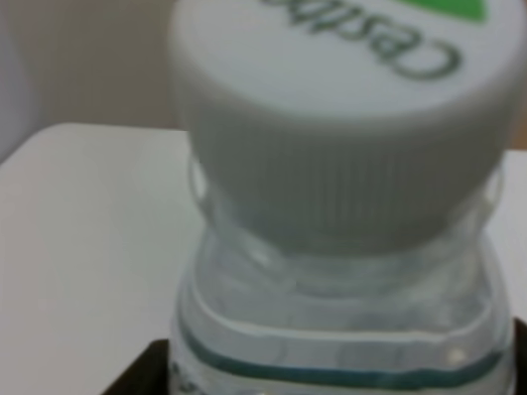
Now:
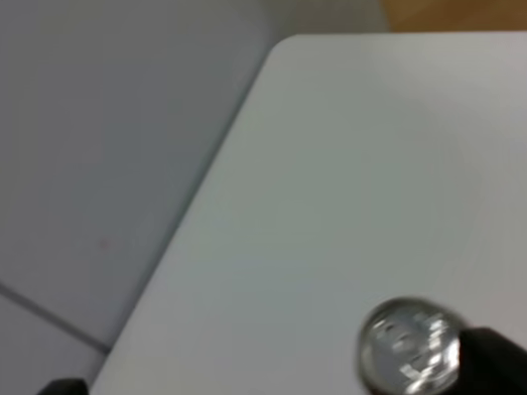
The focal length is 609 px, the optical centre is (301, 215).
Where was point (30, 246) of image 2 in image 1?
out of view
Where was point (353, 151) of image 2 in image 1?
out of view
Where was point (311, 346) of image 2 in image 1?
out of view
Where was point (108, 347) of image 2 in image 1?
out of view
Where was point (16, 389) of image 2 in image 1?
out of view
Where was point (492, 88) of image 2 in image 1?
[190, 186]
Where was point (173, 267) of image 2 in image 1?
out of view
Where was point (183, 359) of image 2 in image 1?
out of view
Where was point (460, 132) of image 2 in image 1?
[143, 232]
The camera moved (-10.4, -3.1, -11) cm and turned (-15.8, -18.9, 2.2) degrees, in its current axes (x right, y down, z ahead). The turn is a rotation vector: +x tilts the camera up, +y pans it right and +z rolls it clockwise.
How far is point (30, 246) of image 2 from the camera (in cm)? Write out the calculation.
Match in image 1: out of view, so can't triangulate
Estimated depth: about 45.4 cm
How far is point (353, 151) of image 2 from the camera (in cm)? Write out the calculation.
Match in image 1: out of view, so can't triangulate
Estimated depth: about 54.5 cm
